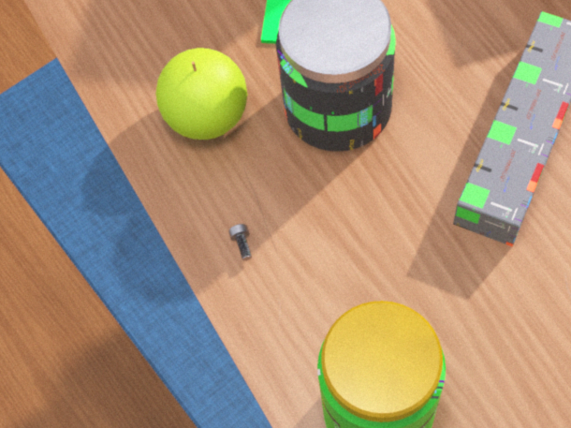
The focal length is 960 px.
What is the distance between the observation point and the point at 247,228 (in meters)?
0.737

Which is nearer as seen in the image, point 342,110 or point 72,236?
point 342,110

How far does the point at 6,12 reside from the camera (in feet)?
5.768

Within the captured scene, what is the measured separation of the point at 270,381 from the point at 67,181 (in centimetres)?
23.7

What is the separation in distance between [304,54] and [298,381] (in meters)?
0.234

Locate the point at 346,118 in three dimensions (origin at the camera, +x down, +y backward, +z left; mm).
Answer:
(-72, -722, -46)

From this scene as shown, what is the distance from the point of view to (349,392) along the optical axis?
1.807 ft

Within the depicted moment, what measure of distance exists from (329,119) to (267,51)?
0.127 metres

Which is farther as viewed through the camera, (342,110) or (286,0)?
(286,0)

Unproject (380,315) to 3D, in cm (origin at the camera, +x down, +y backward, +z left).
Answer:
(6.0, -57.0, -5.7)

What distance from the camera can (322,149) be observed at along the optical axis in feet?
2.517

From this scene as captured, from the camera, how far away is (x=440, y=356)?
0.557 metres

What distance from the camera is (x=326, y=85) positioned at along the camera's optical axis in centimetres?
68.8

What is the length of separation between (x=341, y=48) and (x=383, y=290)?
0.182 metres

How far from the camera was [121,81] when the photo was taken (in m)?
0.817

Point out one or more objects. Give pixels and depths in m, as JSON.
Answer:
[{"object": "bolt", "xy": [241, 237], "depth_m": 0.733}, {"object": "jar", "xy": [336, 66], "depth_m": 0.675}, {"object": "box", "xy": [525, 129], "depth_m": 0.727}]

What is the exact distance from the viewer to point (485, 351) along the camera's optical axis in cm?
69.2

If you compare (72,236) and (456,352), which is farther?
(72,236)
